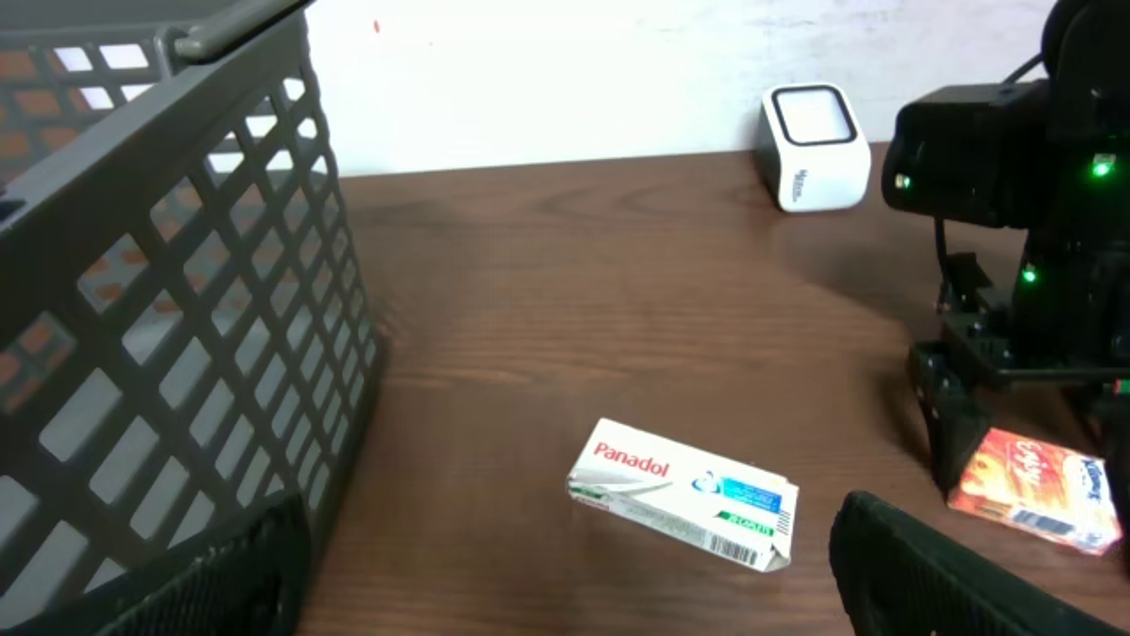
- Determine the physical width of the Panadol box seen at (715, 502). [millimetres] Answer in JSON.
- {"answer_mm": 53}
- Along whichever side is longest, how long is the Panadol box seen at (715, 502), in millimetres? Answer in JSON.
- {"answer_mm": 127}
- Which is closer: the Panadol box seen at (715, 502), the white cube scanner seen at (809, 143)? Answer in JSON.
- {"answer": "Panadol box"}
